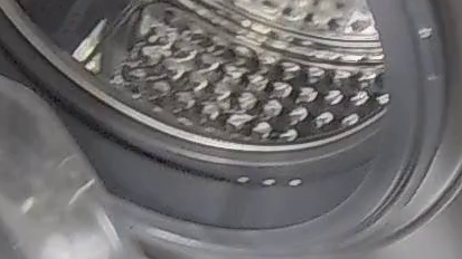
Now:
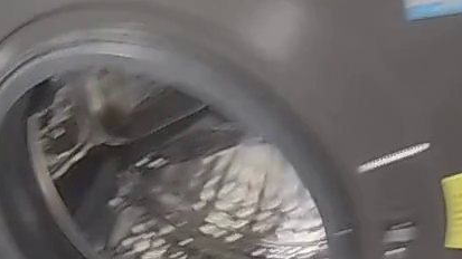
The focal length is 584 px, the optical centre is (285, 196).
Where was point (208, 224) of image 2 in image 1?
[248, 19]
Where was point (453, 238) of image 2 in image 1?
out of view
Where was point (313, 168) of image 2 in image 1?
out of view
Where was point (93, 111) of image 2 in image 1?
out of view
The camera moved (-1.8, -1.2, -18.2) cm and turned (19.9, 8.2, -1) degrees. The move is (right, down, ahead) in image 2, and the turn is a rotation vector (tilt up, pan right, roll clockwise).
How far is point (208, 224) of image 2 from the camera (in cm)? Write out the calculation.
Same point in image 1: (248, 19)
Lens distortion: too large to triangulate
Depth ≈ 74.7 cm
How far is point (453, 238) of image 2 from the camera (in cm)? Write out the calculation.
Same point in image 1: out of view, so can't triangulate
Depth ≈ 36.0 cm
